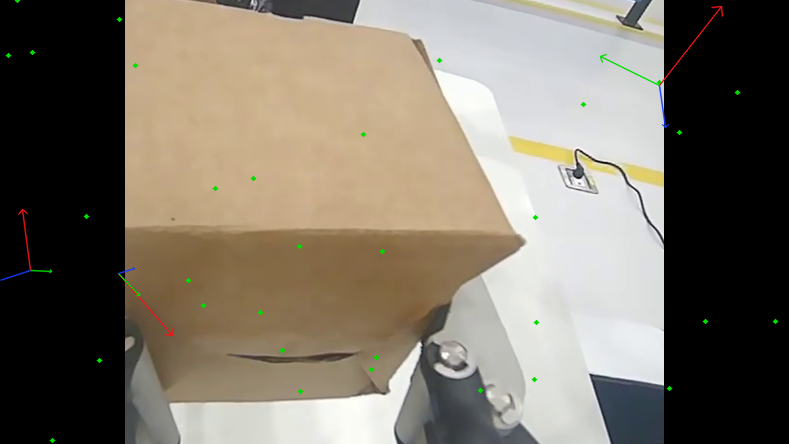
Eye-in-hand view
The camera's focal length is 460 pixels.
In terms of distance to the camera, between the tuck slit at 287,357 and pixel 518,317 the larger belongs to pixel 518,317.
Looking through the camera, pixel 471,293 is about 115 mm away.
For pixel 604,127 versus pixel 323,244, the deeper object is pixel 604,127.
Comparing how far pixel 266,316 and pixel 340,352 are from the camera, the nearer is pixel 266,316.
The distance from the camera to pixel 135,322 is 86 mm.
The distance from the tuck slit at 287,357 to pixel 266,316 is 24 mm.
